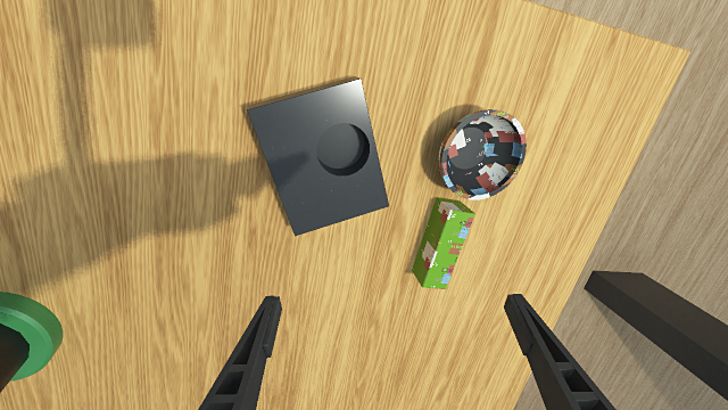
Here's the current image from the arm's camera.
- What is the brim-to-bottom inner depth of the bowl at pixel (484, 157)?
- 0.03 m
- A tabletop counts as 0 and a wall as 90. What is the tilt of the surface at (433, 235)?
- 89°
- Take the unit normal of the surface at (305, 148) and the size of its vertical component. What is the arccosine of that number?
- 0°
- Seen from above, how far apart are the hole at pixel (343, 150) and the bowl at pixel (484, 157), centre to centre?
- 0.13 m
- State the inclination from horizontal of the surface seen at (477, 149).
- 0°
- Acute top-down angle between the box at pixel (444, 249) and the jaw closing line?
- 75°
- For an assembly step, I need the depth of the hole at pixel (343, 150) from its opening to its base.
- 0.02 m
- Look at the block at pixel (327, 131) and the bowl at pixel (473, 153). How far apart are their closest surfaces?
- 0.05 m
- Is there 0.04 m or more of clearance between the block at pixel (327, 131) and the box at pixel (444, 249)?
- yes
